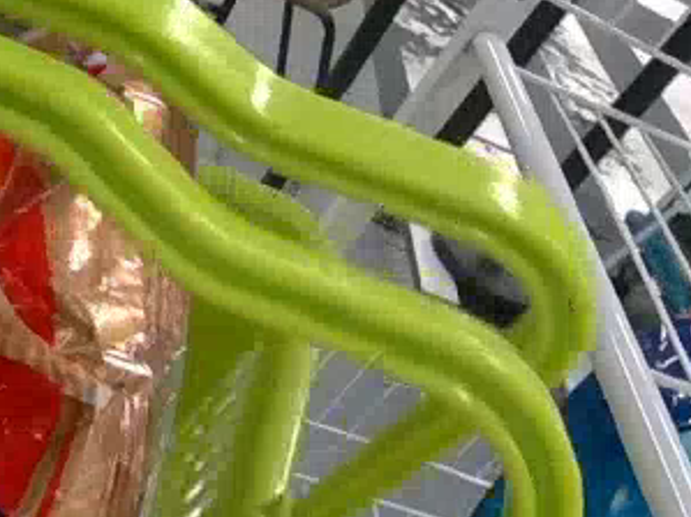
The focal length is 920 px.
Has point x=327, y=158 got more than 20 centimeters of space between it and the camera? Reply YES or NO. NO
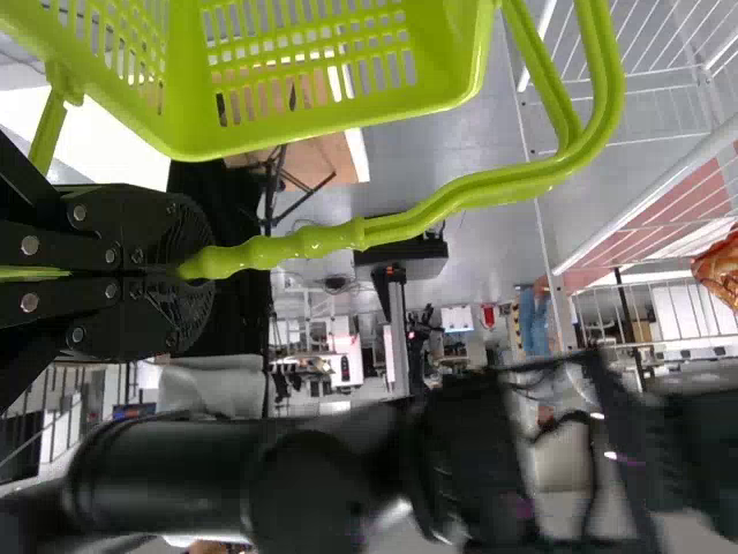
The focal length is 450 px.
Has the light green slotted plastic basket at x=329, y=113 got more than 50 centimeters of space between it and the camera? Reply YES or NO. NO
